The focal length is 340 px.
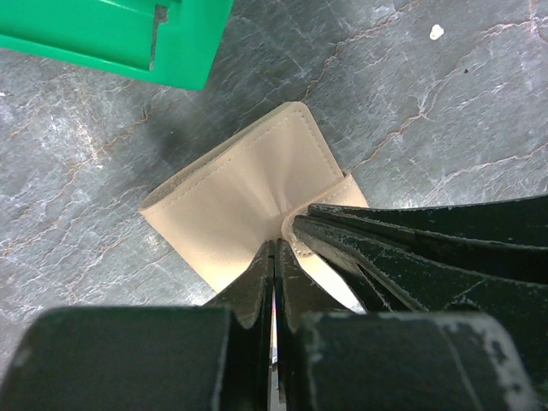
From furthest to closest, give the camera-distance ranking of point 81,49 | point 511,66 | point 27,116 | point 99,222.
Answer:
point 511,66, point 99,222, point 27,116, point 81,49

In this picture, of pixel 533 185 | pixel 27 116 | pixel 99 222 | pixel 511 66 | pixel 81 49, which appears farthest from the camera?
pixel 533 185

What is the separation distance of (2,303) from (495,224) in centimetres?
18.3

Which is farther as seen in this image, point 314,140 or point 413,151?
point 413,151

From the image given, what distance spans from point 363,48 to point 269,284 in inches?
4.28

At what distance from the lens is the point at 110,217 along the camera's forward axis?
13.9 centimetres

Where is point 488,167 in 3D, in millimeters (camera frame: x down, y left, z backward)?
(-23, -122, -193)

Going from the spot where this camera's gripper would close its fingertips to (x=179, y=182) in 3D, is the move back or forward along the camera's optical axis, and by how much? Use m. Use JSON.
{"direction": "back", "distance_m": 0.021}

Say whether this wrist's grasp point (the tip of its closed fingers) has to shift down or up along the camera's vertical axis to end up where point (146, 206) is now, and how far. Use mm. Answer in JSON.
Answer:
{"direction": "up", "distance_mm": 20}

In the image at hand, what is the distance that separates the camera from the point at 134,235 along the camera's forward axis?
0.478ft

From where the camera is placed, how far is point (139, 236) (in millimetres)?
147

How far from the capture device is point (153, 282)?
158 mm

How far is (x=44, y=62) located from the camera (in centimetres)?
11.2

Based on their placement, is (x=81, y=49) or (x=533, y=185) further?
(x=533, y=185)

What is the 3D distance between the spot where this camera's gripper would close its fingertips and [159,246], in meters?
0.052

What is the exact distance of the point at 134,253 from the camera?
5.86 inches

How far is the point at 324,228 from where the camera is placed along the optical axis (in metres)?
0.124

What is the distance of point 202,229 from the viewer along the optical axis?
5.36 inches

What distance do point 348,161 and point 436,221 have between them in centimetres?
7.5

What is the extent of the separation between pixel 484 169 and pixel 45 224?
222 millimetres

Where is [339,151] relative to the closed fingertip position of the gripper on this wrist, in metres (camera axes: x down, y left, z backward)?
(-0.046, -0.031, -0.010)

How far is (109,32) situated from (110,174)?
0.063 metres

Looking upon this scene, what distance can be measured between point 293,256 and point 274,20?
0.297 feet

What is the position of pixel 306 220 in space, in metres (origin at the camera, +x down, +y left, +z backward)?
(0.006, -0.011, -0.136)

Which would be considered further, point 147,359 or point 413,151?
point 413,151

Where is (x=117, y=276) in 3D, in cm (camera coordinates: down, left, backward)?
(3.2, 7.3, -15.1)

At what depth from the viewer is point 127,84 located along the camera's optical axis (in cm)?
12.2
